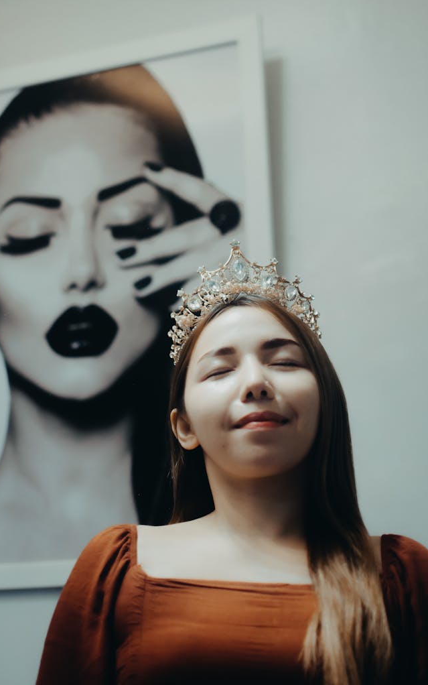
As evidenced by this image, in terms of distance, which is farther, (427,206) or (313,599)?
(427,206)

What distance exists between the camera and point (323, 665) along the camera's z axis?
845mm

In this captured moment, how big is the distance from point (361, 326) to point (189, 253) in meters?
0.41

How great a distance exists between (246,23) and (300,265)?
577mm

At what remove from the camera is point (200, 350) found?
1057 millimetres

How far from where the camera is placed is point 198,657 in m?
0.87

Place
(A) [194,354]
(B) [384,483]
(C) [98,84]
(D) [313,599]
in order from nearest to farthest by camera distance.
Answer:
(D) [313,599], (A) [194,354], (B) [384,483], (C) [98,84]

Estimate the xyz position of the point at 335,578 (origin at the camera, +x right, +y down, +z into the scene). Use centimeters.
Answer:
(16, 32, 92)

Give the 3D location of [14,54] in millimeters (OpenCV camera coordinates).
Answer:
(-525, -756, 1846)

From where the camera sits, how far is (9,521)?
1531mm

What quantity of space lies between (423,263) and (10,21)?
49.8 inches

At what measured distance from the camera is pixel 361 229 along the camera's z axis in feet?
4.98

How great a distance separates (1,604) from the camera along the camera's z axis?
1.49 meters

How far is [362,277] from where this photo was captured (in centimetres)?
149

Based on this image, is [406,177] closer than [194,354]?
No

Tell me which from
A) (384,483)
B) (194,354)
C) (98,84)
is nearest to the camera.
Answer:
(194,354)

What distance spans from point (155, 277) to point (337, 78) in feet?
2.04

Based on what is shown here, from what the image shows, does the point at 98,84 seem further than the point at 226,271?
Yes

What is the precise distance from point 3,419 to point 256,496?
812 mm

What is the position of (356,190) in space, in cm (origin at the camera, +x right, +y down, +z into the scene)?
(31, -34, 154)

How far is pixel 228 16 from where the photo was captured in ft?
5.64

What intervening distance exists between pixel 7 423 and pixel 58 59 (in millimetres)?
899

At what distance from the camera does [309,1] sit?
1679 mm
